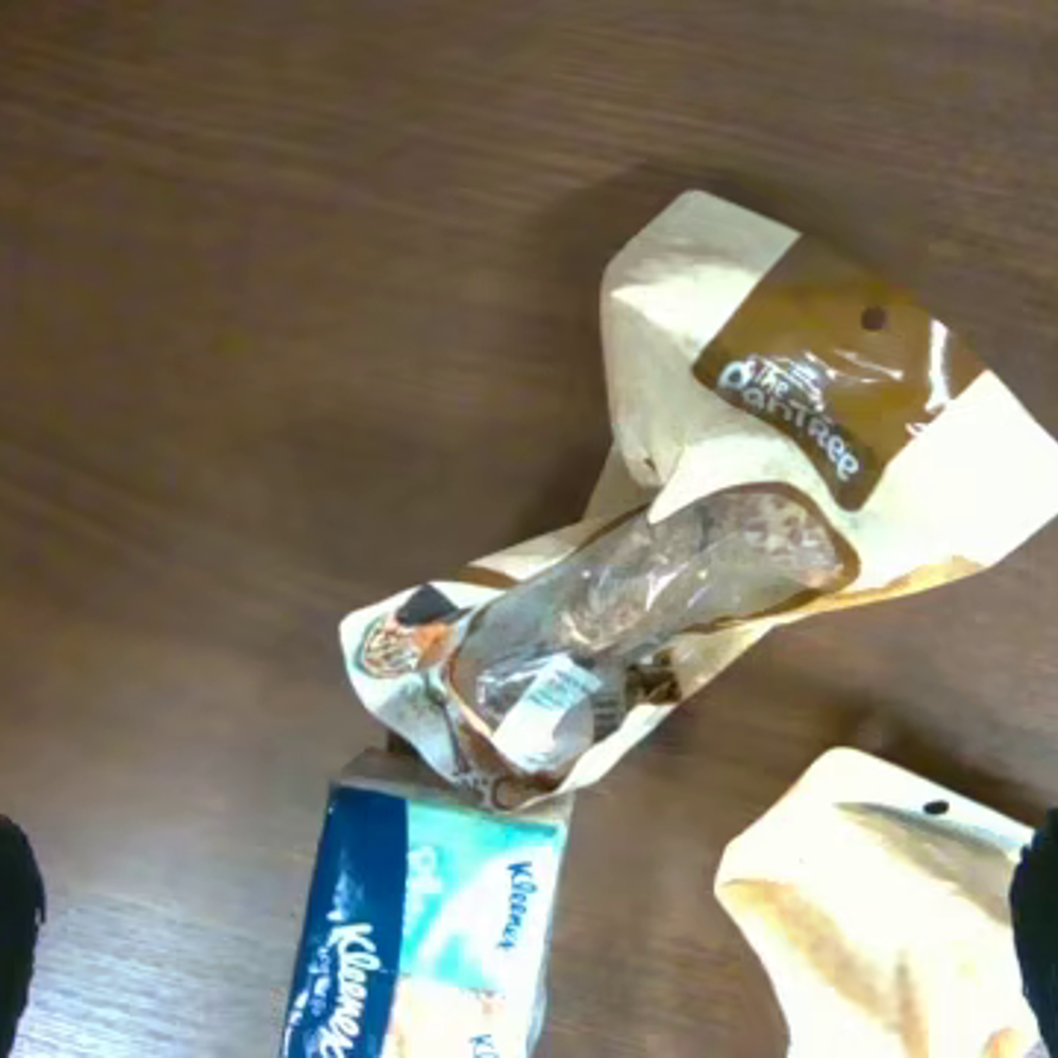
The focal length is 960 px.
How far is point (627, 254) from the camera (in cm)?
30.5
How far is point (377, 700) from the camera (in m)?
0.299
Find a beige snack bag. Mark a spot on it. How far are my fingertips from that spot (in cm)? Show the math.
Where the fingertips would meet: at (544, 869), depth ≈ 9.5 cm
Beige snack bag: at (836, 468), depth ≈ 29.2 cm
Ahead = object depth - fingertip depth = 29.2 - 9.5 = 19.7 cm
Right of the fingertips ≈ 8.7 cm
Down from the fingertips ≈ -5.3 cm
Total distance = √(ahead² + right² + down²) = √(19.7² + 8.7² + (-5.3)²) = 22.2 cm
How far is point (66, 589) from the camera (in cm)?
35.5
